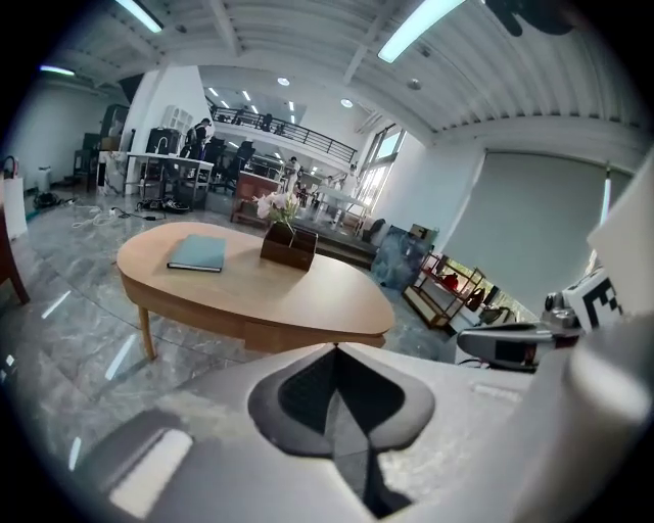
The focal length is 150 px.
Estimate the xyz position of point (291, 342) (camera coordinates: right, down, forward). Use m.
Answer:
(-0.099, 0.188, 0.349)

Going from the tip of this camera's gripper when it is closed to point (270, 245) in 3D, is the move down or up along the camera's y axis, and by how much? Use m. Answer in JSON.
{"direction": "up", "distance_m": 0.127}

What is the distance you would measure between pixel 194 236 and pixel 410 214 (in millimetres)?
2951

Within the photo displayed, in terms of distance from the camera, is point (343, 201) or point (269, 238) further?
point (343, 201)

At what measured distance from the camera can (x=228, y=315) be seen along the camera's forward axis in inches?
11.21

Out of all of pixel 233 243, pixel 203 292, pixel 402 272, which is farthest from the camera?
pixel 402 272

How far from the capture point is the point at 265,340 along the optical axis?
336mm

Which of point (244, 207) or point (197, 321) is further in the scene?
point (244, 207)

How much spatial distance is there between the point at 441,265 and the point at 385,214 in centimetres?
178.5

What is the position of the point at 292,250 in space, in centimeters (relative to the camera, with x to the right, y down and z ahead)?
(-14.2, -5.6, 54.2)

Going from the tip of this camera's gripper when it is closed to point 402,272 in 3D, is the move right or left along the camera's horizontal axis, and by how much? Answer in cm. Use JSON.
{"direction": "right", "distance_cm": 92.3}

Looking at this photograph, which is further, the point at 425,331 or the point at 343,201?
the point at 343,201

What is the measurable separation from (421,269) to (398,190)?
2.078 metres

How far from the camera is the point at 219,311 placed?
0.277 metres

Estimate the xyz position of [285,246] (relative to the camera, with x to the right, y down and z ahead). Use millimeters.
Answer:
(-166, -70, 533)

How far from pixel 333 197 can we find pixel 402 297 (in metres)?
2.458

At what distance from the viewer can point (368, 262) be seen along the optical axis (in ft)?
8.154

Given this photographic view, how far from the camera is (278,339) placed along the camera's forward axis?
339 millimetres

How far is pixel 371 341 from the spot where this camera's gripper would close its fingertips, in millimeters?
361

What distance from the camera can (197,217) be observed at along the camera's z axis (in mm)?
1719

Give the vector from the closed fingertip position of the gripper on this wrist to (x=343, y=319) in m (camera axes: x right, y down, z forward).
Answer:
(0.024, 0.094, 0.304)

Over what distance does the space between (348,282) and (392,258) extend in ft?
5.012

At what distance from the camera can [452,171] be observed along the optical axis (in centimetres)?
177.3

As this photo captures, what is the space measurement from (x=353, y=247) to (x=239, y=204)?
1944 mm

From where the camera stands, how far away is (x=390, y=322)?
48.1cm

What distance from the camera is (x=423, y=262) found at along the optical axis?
1.880 metres

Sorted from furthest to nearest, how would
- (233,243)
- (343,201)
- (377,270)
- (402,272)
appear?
(343,201) > (377,270) > (402,272) > (233,243)
